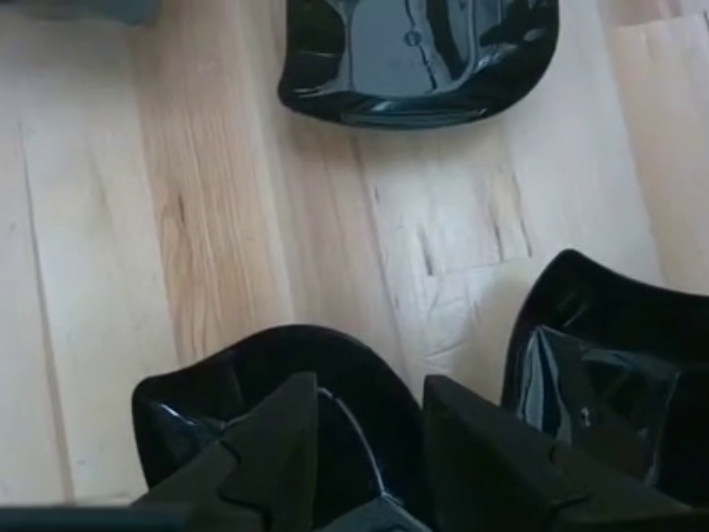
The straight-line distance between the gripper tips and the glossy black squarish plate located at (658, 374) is 4.7 in.
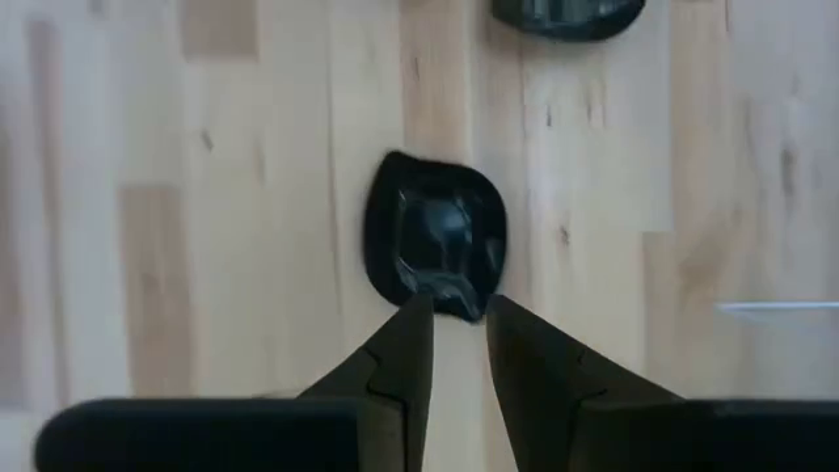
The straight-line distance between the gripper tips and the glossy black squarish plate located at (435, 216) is 5.9 in.
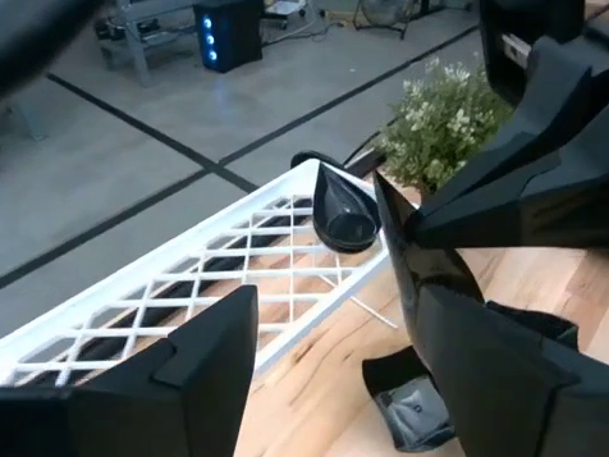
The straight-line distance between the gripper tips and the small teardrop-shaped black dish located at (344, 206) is 8.0 in.
